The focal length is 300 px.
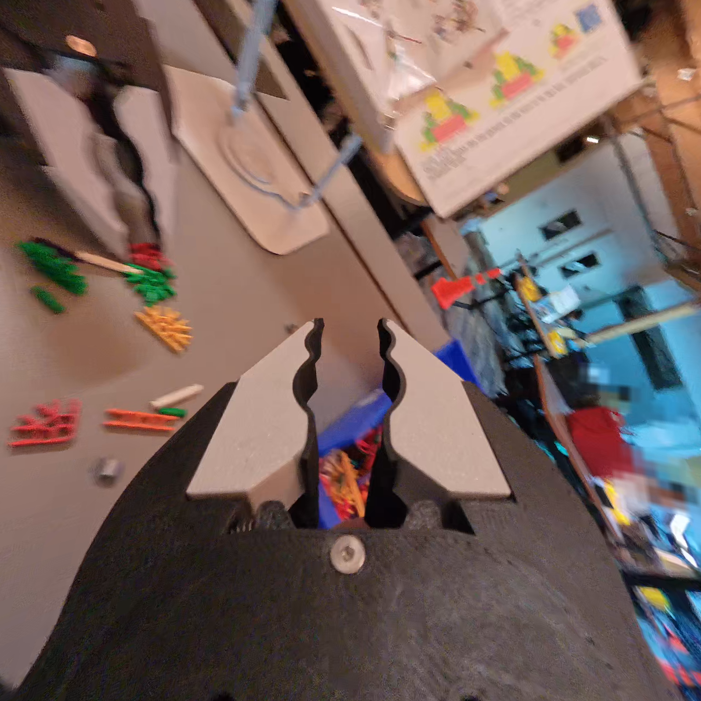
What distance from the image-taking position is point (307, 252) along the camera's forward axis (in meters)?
0.399

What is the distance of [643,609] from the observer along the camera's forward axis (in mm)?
2345

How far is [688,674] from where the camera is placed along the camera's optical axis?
3410 millimetres

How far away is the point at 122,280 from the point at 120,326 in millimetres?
37

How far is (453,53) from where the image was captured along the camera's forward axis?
0.263 meters

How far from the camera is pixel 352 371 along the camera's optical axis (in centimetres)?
37.8

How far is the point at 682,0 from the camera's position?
3351 millimetres

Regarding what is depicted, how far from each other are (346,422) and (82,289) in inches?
8.47

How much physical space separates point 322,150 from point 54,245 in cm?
48.4

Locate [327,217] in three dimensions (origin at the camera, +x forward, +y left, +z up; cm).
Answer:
(47.0, 3.5, 21.3)

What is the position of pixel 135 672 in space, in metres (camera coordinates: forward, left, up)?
(0.038, 0.027, -0.041)

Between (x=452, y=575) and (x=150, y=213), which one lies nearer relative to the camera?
(x=452, y=575)

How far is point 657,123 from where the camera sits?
464.7 centimetres

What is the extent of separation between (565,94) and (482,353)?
12.823 ft

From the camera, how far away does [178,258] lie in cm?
25.8

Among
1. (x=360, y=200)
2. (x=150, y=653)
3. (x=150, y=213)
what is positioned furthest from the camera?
(x=360, y=200)

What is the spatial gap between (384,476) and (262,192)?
1.180 ft

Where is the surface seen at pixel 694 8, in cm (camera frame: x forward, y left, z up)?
(330.2, -388.6, 386.0)

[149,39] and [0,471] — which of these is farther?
[149,39]

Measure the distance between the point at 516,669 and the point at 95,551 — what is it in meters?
0.069

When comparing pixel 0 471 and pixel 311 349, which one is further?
pixel 0 471

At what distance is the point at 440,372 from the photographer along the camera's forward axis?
0.098 m

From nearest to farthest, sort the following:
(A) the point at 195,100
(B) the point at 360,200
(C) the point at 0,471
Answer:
(C) the point at 0,471, (A) the point at 195,100, (B) the point at 360,200
